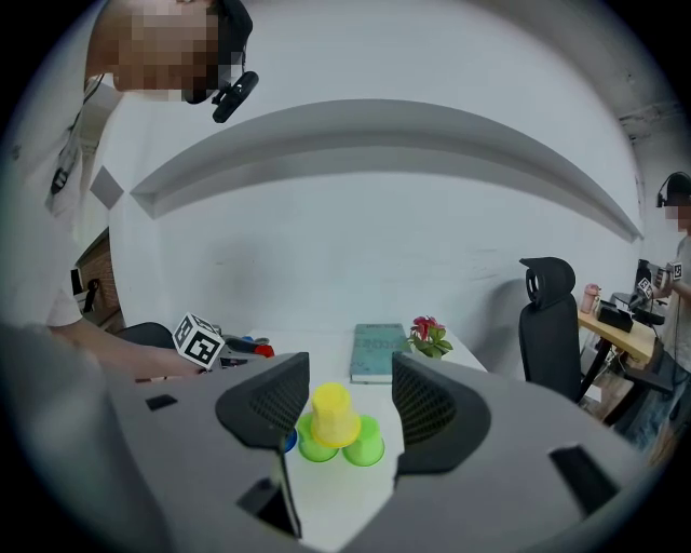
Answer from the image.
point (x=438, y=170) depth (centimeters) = 47
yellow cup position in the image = (x=333, y=414)
